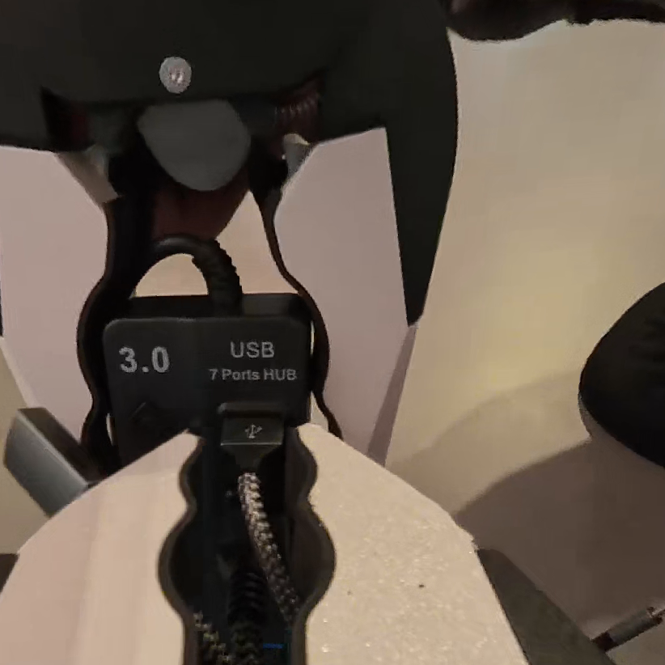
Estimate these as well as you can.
Input: Can you measure the plug at 251,433 to point 200,58 (centimetres)? Just the number.
Output: 6.9
Input: Tell me the distance from the camera to the plug at 251,433. Report lengths in centimetres. Just the number.
Output: 13.5
Input: Looking at this photo, what's the depth of point 342,646 (centimetres)? Just the number.
Output: 7.2
